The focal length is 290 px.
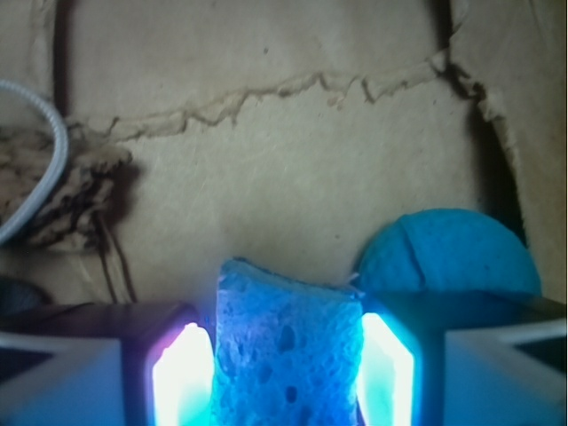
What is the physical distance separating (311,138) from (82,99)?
5.5 cm

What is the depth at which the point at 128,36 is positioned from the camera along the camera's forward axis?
0.220 feet

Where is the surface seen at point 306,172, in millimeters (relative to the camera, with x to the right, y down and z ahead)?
(9, -12, 76)

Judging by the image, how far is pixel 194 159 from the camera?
0.229 ft

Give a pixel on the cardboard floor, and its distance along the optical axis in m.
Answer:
[266, 177], 0.073 m

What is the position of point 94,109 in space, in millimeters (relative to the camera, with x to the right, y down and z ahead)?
(-40, -25, 65)

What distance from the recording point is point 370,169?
3.10 inches

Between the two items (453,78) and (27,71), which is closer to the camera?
(27,71)

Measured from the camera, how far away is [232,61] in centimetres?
7.2

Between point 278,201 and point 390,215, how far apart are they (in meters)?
0.032

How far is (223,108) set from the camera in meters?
0.071

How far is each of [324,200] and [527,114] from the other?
0.251 ft

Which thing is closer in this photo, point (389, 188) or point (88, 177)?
point (88, 177)

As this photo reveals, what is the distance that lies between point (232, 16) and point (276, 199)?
48mm

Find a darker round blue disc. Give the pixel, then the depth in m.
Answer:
(449, 254), 0.067 m

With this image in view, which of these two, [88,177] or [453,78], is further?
[453,78]

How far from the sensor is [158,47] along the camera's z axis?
0.225 ft

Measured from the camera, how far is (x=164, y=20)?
0.226 feet

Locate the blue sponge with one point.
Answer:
[288, 346]

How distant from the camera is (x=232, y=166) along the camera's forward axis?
2.83 inches
